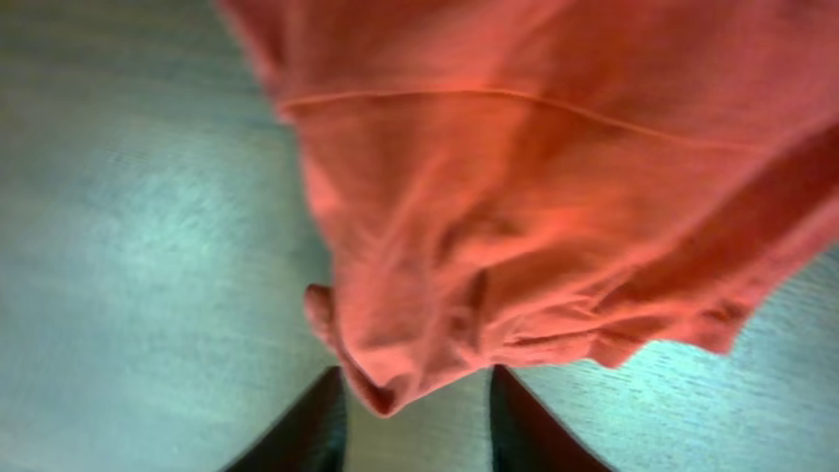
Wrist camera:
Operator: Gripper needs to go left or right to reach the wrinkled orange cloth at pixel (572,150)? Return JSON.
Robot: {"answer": "right"}
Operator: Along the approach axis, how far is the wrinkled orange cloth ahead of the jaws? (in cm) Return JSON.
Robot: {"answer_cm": 3.8}
